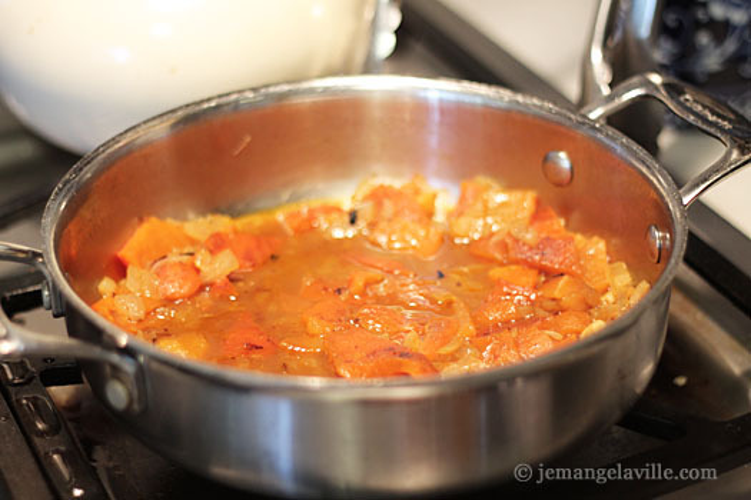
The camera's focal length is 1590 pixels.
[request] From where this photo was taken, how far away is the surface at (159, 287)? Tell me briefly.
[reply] Around 68.5 cm.
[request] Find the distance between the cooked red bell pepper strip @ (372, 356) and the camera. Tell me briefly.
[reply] Approximately 61.6 cm.
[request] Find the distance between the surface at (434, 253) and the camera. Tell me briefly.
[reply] Somewhere near 72.7 cm.
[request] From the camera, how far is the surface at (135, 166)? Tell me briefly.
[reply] About 69.8 cm.
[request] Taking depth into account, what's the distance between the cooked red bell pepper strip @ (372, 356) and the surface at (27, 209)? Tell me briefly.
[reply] ~23.0 cm
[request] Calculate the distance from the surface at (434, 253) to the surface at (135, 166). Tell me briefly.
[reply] The distance is about 14.1 cm.
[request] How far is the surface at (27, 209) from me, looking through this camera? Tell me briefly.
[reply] 76.4 cm or so.
